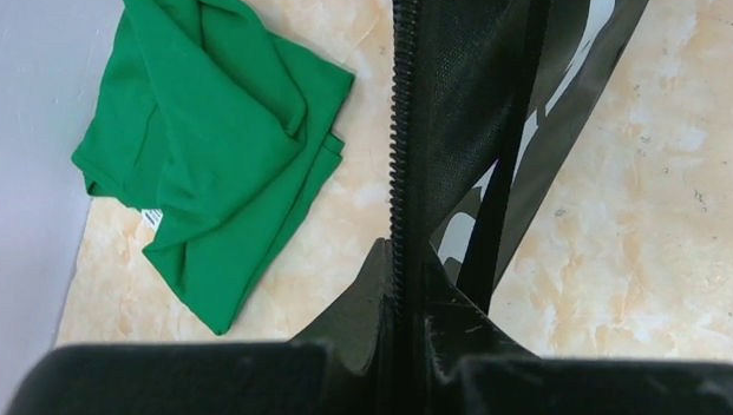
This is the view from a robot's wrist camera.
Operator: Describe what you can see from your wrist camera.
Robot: A black item with a zipper edge and mesh-like fabric hangs in front of your dark gripper fingers. To its left, a green cloth with a small white tag lies on a beige, marble-patterned surface. A plain pale surface runs along the left edge of the view.
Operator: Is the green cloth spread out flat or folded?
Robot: The green cloth is loosely folded over itself.
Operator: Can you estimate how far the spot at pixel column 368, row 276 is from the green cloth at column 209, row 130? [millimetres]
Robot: 281
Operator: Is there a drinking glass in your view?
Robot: No, there isn't one.
